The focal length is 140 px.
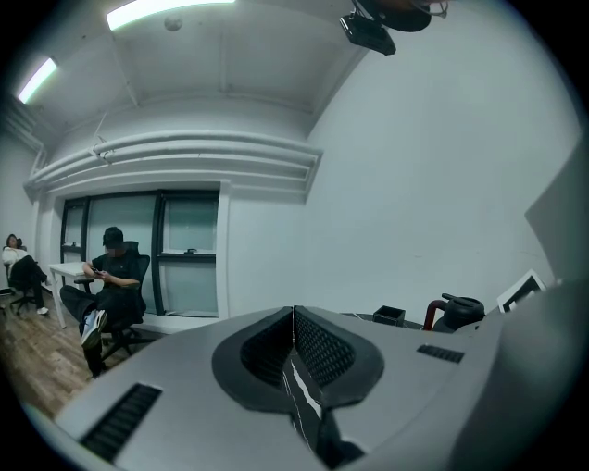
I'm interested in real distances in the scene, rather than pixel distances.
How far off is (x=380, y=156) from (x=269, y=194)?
1.206m

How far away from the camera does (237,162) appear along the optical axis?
1.411 metres

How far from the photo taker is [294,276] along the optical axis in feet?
5.390

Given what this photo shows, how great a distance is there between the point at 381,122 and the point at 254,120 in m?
1.549

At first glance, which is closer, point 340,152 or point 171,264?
point 340,152

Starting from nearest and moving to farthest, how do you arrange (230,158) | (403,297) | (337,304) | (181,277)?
(403,297) < (337,304) < (230,158) < (181,277)

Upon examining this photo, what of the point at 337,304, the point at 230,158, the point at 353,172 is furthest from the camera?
the point at 230,158

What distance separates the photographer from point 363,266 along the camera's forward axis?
806 mm

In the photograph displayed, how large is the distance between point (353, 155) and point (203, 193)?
66.98 inches

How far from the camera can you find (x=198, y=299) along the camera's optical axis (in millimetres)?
1538

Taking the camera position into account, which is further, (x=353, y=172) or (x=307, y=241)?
(x=307, y=241)

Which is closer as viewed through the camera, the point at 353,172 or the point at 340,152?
the point at 353,172

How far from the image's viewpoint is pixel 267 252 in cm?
155.7

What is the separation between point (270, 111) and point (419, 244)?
2.212 m

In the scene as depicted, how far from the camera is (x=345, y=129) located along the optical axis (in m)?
0.945

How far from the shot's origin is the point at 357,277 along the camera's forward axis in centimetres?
85.0

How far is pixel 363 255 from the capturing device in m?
0.813

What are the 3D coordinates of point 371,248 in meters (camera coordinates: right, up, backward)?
(0.451, -0.075, -0.755)

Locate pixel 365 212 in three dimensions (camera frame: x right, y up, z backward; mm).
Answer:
(441, 145, -813)

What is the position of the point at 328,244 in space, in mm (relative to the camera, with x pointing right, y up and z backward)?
(295, -81, -1199)

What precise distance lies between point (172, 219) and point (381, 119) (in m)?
2.326

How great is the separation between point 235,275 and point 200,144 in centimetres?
139.3

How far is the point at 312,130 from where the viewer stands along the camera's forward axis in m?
1.511
